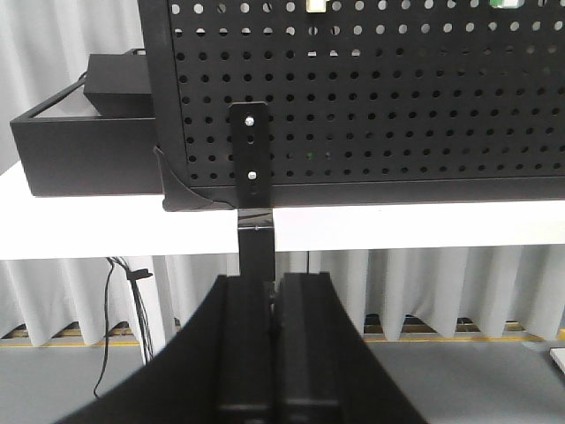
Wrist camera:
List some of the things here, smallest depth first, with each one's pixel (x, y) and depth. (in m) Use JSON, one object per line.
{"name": "black perforated panel", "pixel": [401, 89], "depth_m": 0.331}
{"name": "black metal bracket", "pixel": [248, 122], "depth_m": 0.336}
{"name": "black box", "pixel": [118, 86], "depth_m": 0.375}
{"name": "black box", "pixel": [64, 147], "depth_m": 0.381}
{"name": "white curtain", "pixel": [46, 45], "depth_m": 1.038}
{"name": "white curtain", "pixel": [492, 287], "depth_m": 1.292}

